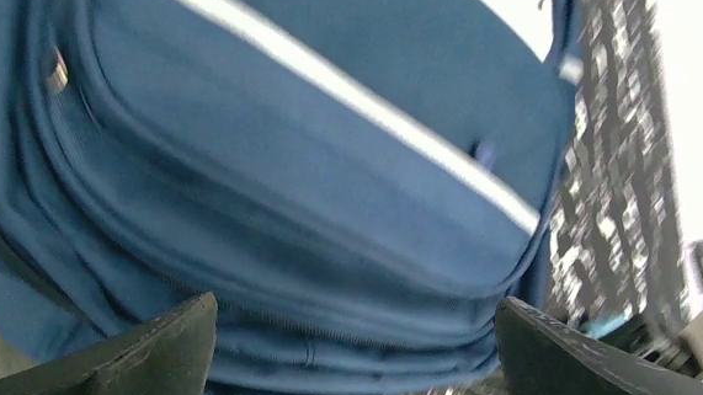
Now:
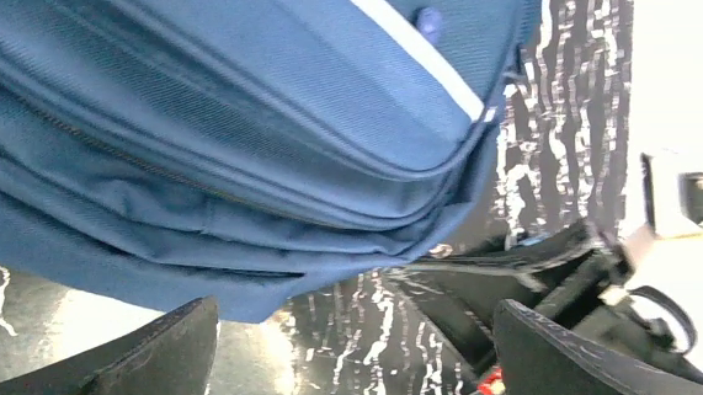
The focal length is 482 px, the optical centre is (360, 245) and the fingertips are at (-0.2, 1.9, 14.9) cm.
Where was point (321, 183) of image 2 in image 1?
[402, 312]
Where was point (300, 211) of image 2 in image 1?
[384, 337]
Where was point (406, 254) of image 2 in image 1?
[482, 367]
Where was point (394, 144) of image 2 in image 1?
[464, 267]
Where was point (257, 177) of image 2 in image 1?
[347, 313]
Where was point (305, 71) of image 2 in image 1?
[384, 217]
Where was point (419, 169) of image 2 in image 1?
[487, 286]
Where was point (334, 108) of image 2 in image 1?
[410, 245]
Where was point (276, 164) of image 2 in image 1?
[362, 299]
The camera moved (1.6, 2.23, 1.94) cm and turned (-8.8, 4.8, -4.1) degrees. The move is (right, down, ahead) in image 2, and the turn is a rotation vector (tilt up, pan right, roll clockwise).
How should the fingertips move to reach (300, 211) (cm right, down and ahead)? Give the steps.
In image 1: (384, 337)
Lens distortion: small
Corrected for the turn = (384, 337) rotated by (8.8, -4.8, 4.1) degrees = (340, 262)
Disparity in y = 262 - 211 = 51 px
Pixels from centre = 262 - 245 = 17 px
Depth = (focal length × move down - pixels from centre × move ahead) / disparity = (482 × 2.23 - 17 × 1.94) / 51 = (1074.86 - 32.98) / 51 = 1041.88 / 51 = 20.4 cm
Right of the camera = (x - centre x) × depth / focal length = (300 - 360) × 20.4 / 482 = -2.5 cm
Down from the camera = (y - centre y) × depth / focal length = (211 - 245) × 20.4 / 482 = -1.4 cm
Offset = (right, down, depth) - fingertips = (-2.5, -1.4, 20.4) - (-0.2, 1.9, 14.9) = (-2.3, -3.3, 5.5) cm
Would the fingertips close on that exact spot? no
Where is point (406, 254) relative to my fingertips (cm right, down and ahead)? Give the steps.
In image 1: (482, 367)
Lens distortion: small
Corrected for the turn = (482, 367) rotated by (8.8, -4.8, 4.1) degrees = (431, 296)
Disparity in y = 296 - 254 = 42 px
Pixels from centre = 296 - 245 = 51 px
Depth = (focal length × move down - pixels from centre × move ahead) / disparity = (482 × 2.23 - 51 × 1.94) / 42 = (1074.86 - 98.94) / 42 = 975.92 / 42 = 23.2 cm
Right of the camera = (x - centre x) × depth / focal length = (406 - 360) × 23.2 / 482 = 2.2 cm
Down from the camera = (y - centre y) × depth / focal length = (254 - 245) × 23.2 / 482 = 0.4 cm
Offset = (right, down, depth) - fingertips = (2.2, 0.4, 23.2) - (-0.2, 1.9, 14.9) = (2.4, -1.5, 8.3) cm
Would the fingertips close on that exact spot? no
